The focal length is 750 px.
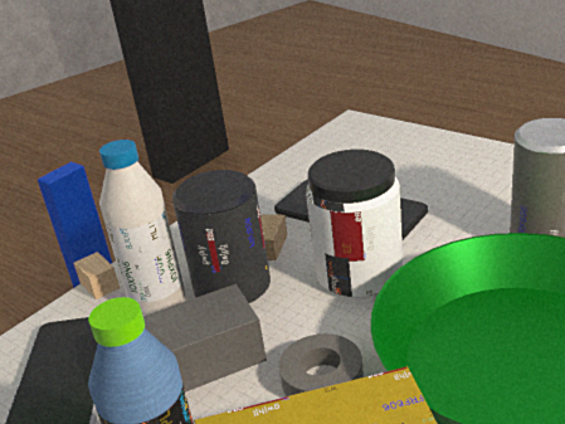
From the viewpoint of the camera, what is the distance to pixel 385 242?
65.2 cm

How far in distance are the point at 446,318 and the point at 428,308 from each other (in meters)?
0.02

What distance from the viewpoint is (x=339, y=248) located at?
2.135 ft

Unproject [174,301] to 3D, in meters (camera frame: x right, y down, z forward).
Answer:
(-0.101, 0.083, 0.701)

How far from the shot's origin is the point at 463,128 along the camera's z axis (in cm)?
272.1

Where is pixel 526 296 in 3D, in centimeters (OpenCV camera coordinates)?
(21.4, 7.4, 64.6)

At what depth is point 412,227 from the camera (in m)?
0.76

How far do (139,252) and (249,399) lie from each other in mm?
168

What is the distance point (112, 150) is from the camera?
0.64 meters

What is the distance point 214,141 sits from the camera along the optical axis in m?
2.73

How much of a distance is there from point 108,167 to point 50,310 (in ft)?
0.57

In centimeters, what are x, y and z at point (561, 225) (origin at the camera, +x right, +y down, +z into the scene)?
(25.1, 1.2, 66.2)

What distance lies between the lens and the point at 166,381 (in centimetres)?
45.4

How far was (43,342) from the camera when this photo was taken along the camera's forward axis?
66.9 centimetres

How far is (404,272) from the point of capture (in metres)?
0.64

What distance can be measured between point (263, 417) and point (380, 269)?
0.820ft

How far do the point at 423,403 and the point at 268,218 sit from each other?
0.36 metres
